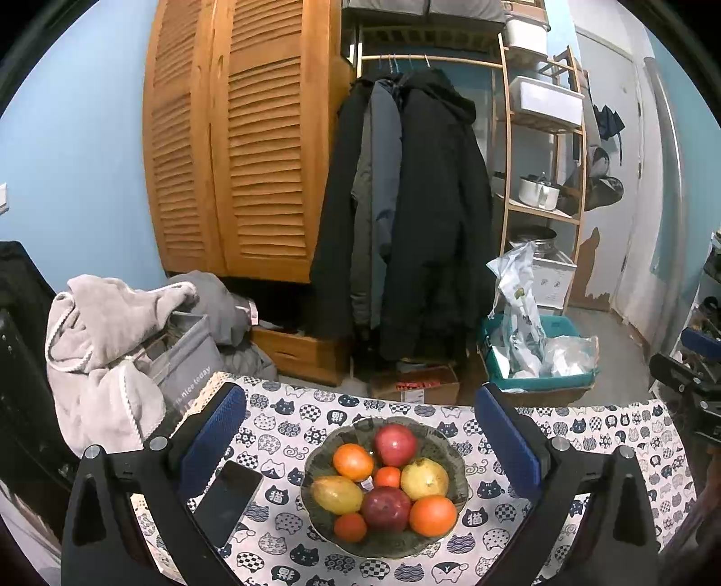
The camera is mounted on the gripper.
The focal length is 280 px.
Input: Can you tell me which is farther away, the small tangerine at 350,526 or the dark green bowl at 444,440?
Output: The dark green bowl.
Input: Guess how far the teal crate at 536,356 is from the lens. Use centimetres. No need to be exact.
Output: 63 centimetres.
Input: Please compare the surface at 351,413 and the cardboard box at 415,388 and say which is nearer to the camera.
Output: The surface at 351,413.
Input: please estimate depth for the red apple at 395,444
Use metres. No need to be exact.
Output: 0.37 metres.
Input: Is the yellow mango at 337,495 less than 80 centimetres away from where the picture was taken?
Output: Yep.
